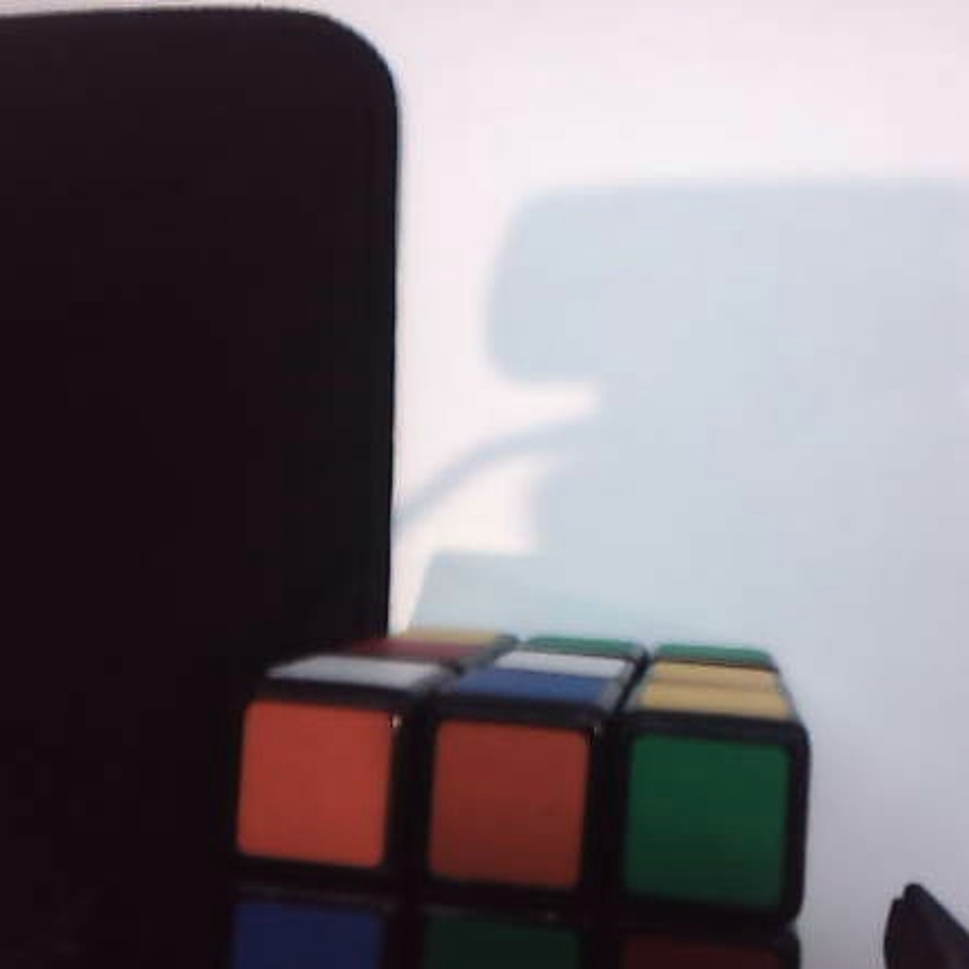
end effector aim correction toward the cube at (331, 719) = 19 millimeters to the left / 14 millimeters up
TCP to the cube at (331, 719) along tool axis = 12 millimeters
